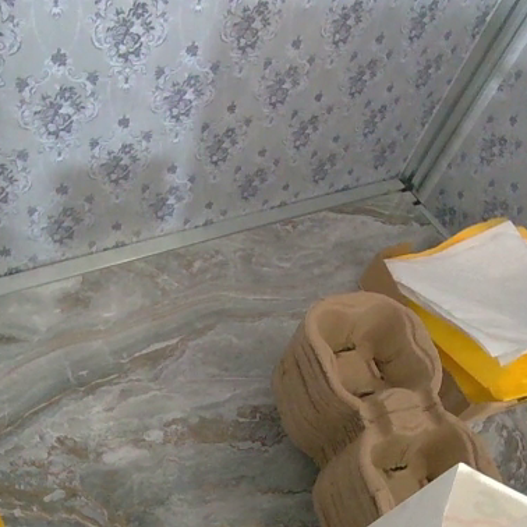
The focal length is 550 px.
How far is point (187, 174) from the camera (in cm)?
59.1
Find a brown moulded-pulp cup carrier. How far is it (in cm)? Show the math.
Pixel: (357, 377)
Edges: (291, 438), (441, 376)
Apparent span = sqrt((441 - 291)^2 + (438 - 376)^2) = 162 px
Real span: about 13.4 cm
Distance from the camera = focal length * real span / apparent span = 550 * 13.4 / 162 = 45.5 cm
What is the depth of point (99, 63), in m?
0.434
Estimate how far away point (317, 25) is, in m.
0.526
